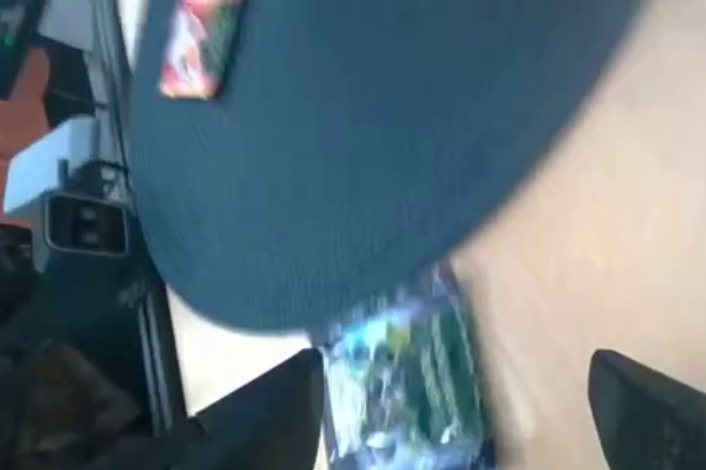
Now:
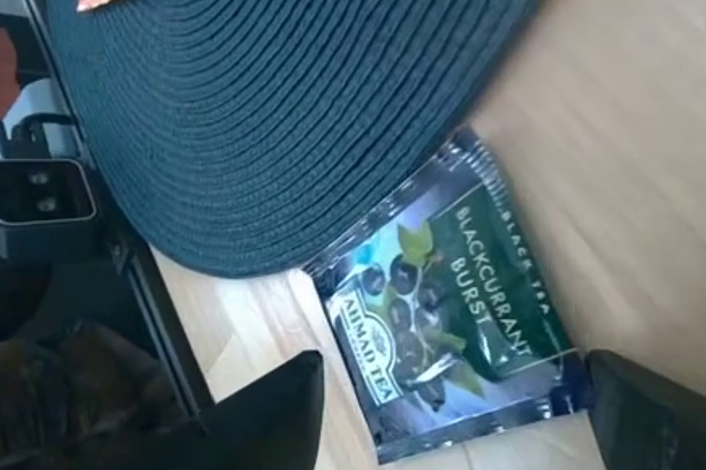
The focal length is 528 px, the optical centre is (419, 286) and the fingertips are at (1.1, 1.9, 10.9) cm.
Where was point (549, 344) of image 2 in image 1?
[475, 429]
